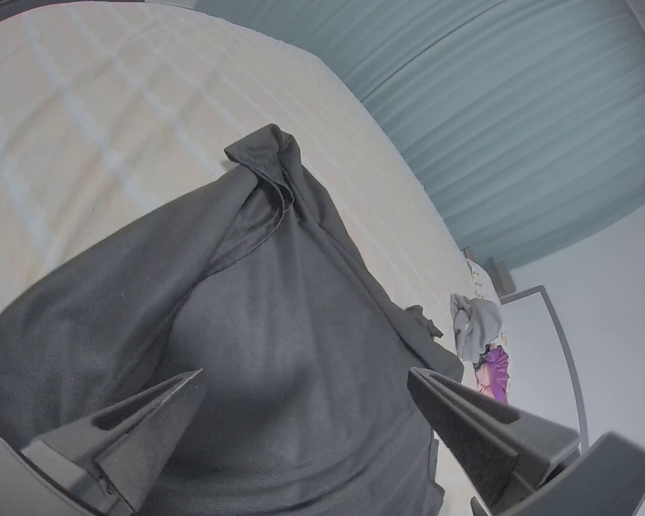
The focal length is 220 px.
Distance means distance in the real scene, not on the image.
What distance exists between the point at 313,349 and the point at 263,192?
6.05 inches

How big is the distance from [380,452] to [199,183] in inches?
12.47

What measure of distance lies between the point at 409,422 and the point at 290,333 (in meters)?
0.218

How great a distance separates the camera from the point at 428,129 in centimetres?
119.6

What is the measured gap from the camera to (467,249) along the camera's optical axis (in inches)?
62.54

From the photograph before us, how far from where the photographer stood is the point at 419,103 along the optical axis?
1.122 meters

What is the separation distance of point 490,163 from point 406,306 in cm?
141.7

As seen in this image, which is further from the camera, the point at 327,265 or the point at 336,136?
the point at 336,136

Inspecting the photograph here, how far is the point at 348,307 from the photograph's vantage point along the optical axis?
0.766ft

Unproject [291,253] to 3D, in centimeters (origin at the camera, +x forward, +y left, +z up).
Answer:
(20.3, 2.8, 0.4)

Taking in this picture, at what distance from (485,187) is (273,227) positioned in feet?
5.333

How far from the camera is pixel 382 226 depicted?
0.417 meters

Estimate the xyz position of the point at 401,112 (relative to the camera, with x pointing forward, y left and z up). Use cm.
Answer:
(119.2, -50.3, 90.1)

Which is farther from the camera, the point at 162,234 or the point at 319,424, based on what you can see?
the point at 319,424

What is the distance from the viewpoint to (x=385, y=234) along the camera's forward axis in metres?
0.410

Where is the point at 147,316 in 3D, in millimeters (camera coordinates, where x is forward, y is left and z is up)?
(97, 96, -31)

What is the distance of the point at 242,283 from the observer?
0.513ft

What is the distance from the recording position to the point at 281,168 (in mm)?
231

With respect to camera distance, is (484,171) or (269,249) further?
(484,171)

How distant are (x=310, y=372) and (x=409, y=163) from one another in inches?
60.09

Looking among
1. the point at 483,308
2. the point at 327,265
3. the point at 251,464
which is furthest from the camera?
the point at 483,308

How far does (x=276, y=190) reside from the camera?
0.213 m

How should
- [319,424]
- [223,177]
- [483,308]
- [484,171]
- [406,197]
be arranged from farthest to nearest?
[484,171], [406,197], [483,308], [223,177], [319,424]
